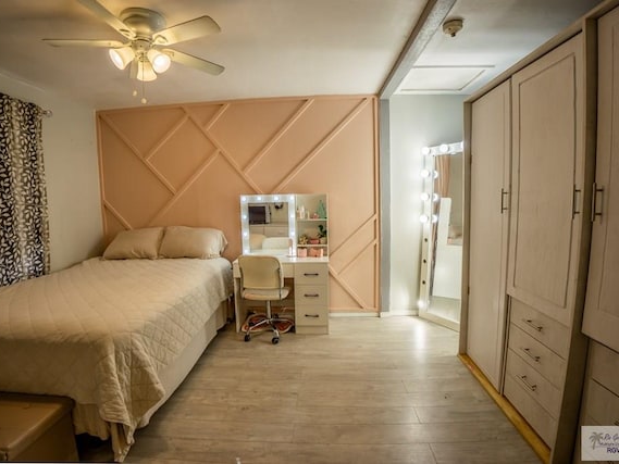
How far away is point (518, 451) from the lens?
4.84ft

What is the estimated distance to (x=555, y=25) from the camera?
1847 millimetres

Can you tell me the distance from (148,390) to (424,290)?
2.66m

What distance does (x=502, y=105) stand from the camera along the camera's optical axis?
178 cm

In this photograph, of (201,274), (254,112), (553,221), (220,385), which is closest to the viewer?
(553,221)

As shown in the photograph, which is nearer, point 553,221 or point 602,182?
point 602,182

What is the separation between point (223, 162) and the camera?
10.6 ft

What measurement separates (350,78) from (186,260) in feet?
7.72

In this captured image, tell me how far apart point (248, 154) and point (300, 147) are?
58 cm

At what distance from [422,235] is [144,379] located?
278 centimetres

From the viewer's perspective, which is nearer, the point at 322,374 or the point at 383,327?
the point at 322,374

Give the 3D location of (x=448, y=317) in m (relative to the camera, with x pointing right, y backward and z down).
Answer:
(1.41, -2.91, 0.87)

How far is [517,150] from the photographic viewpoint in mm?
1653

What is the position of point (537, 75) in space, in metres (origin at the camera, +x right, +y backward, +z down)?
(1.18, -1.48, -0.81)

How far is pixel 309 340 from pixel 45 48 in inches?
119

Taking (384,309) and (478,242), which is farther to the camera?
(384,309)

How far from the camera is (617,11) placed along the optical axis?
1.08 m

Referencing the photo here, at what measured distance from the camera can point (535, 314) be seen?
157 cm

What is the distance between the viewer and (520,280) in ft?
5.43

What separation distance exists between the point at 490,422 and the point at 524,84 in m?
1.93

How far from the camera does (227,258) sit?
3.34 metres

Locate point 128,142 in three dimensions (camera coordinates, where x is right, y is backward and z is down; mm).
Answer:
(-2029, -3293, -1004)

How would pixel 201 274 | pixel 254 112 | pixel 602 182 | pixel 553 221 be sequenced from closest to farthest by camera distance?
pixel 602 182, pixel 553 221, pixel 201 274, pixel 254 112
